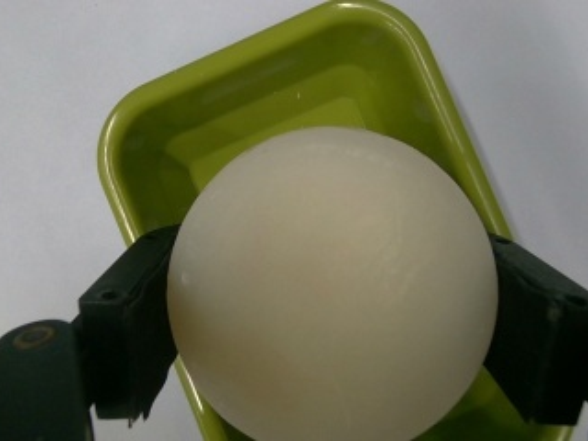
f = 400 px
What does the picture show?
A pale, rounded object is held between two dark gripper fingers, with a green rectangular container on a white surface below.
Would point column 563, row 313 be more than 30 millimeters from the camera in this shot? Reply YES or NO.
YES
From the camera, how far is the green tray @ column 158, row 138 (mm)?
116
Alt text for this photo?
A gripper's black jaws hold a smooth, cream-white round object above a green tray.
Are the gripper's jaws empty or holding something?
They are holding something between them.
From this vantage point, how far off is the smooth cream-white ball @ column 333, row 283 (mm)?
65
